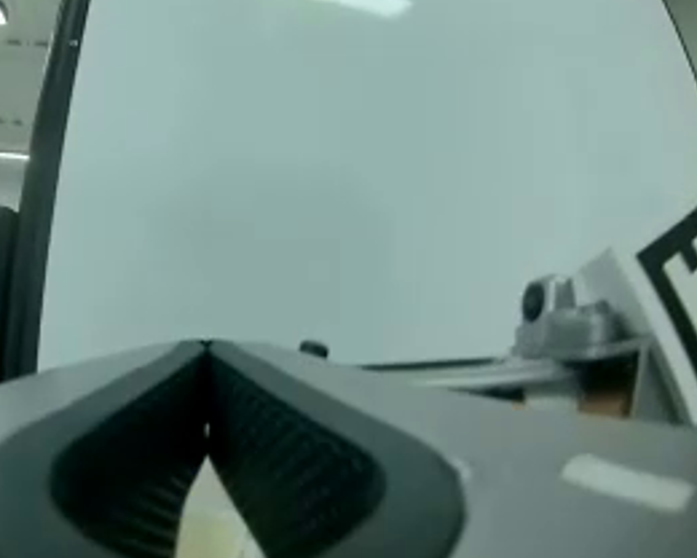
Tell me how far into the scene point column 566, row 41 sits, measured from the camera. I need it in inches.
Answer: 17.2 inches
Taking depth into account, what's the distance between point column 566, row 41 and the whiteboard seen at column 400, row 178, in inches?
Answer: 13.4 inches
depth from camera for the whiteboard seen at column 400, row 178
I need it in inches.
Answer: 11.6 inches
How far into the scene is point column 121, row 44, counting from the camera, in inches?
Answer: 7.5 inches
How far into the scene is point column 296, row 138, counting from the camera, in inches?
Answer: 10.0 inches
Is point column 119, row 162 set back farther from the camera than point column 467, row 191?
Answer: no
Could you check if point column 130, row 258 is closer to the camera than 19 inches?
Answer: yes
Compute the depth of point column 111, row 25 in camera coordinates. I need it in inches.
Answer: 7.4 inches
